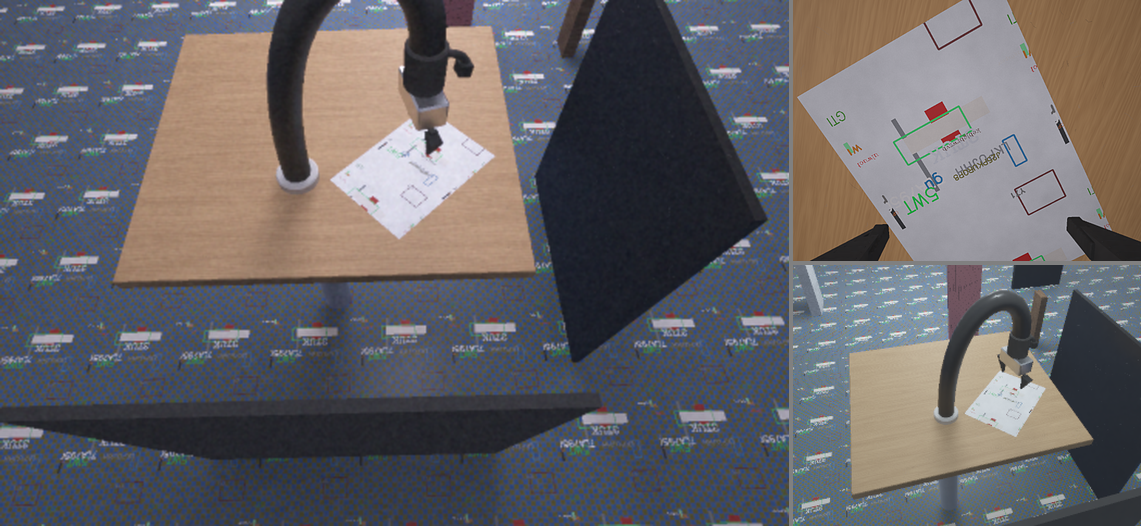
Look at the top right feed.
Query: How far do the fingertips need to slide left or right to match up with the sheet of paper?
Result: Left: 10 millimeters
Query: What is the vertical displacement of the sheet of paper from the gripper axis in the gripper's own frame?
Result: Up: 29 millimeters
